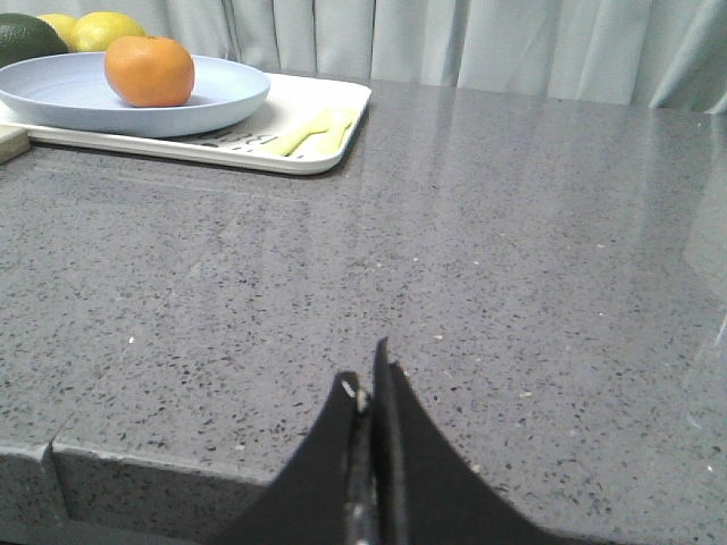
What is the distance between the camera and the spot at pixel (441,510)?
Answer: approximately 0.067 meters
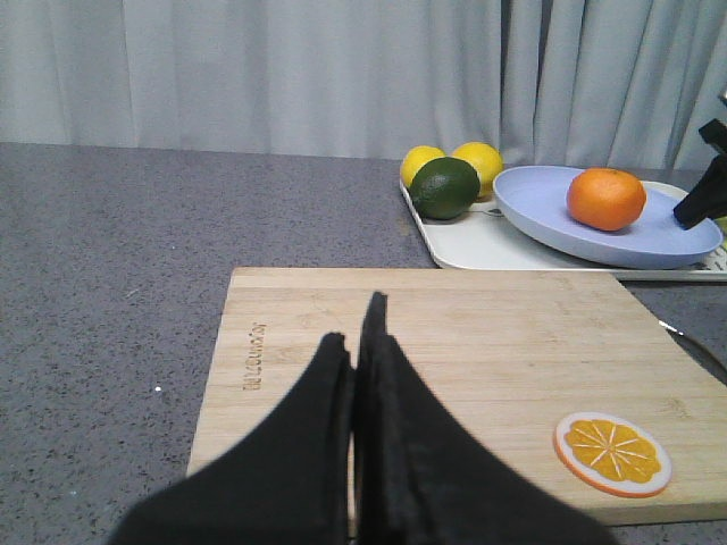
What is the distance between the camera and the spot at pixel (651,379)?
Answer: approximately 0.362 meters
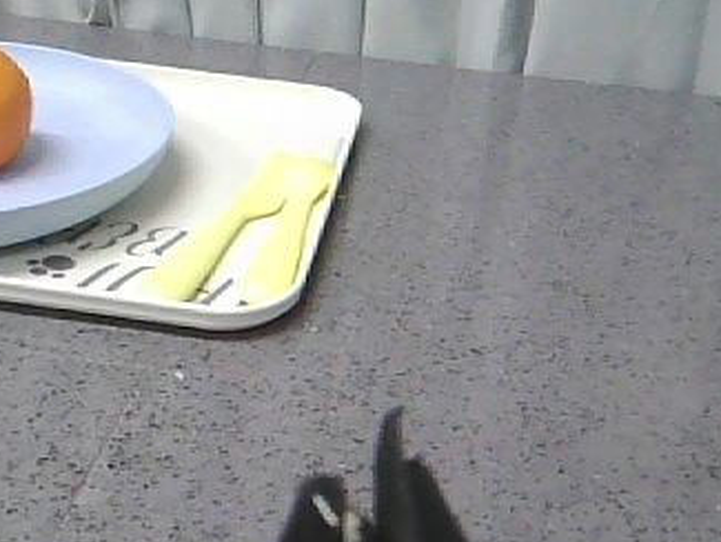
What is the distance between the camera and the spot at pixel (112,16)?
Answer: approximately 0.773 meters
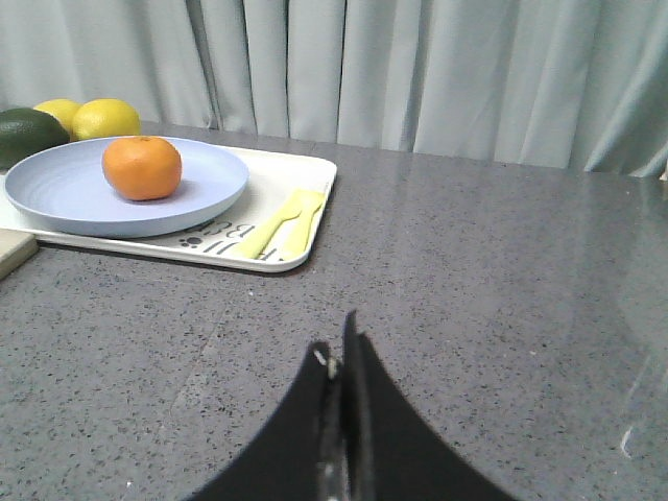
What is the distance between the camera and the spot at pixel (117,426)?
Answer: approximately 0.285 meters
